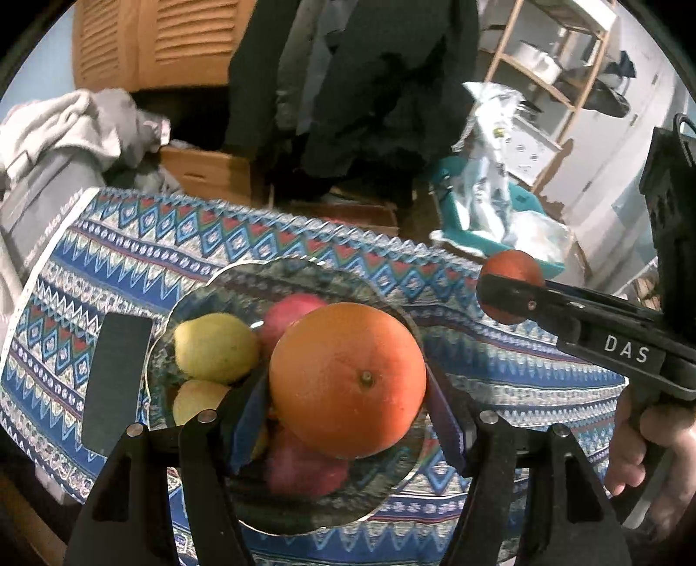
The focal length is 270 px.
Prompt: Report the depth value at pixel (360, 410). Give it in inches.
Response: Maybe 3.2 in.

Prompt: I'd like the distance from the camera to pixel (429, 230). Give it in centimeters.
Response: 52.6 cm or so.

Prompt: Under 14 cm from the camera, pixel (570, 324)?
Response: Yes.

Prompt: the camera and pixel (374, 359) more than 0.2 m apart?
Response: No.

